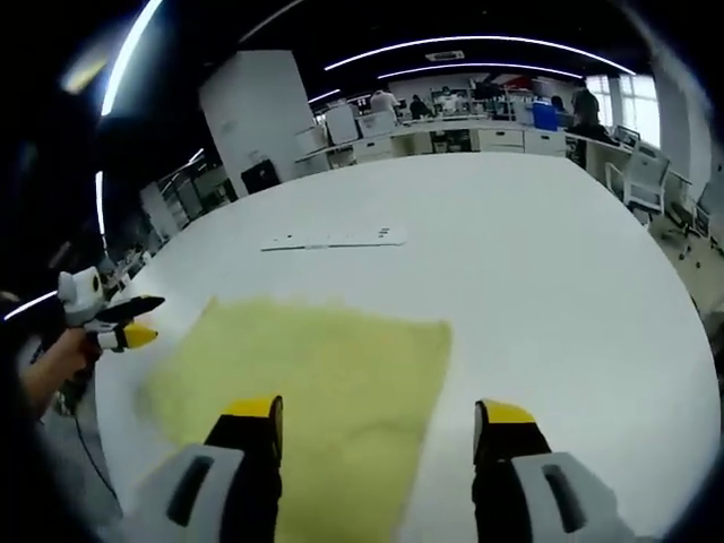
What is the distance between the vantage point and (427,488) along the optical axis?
4.22 inches

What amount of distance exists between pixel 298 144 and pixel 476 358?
274.7 cm

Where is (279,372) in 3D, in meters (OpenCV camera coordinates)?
(-0.088, 0.076, 0.201)

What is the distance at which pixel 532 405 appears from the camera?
0.413ft

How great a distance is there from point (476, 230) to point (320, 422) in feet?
0.976

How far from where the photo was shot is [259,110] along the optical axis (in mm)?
2015

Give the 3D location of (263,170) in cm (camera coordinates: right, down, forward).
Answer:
(-125.3, -135.6, 222.2)

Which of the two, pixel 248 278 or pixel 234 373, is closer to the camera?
pixel 234 373

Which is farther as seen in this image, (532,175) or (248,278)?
(532,175)

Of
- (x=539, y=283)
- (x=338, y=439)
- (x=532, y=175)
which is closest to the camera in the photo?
(x=338, y=439)

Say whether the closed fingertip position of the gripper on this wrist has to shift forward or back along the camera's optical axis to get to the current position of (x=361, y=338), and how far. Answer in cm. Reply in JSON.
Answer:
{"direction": "forward", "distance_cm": 8.3}

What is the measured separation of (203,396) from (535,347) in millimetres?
328

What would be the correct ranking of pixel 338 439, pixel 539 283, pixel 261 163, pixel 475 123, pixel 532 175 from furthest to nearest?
pixel 261 163, pixel 475 123, pixel 532 175, pixel 539 283, pixel 338 439

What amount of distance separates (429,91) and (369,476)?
6569 mm

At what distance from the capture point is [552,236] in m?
0.252

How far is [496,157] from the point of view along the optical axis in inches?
23.24

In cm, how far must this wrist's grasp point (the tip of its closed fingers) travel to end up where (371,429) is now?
4.6

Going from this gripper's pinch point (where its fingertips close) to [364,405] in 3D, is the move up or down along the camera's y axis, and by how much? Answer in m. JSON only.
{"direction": "down", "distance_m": 0.029}

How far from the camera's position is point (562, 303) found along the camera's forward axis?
17.7cm

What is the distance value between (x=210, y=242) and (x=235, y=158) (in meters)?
2.524

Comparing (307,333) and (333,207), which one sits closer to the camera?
(307,333)

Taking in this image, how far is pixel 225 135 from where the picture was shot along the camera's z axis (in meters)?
2.106

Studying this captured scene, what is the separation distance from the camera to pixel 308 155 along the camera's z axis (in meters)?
2.191

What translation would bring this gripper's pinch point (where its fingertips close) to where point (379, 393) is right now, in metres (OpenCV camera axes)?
(-0.008, 0.021, 0.038)

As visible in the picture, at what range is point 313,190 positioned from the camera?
0.710 metres

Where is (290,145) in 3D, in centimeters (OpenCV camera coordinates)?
(-105.1, -181.3, 243.6)

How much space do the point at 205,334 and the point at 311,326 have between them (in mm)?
183
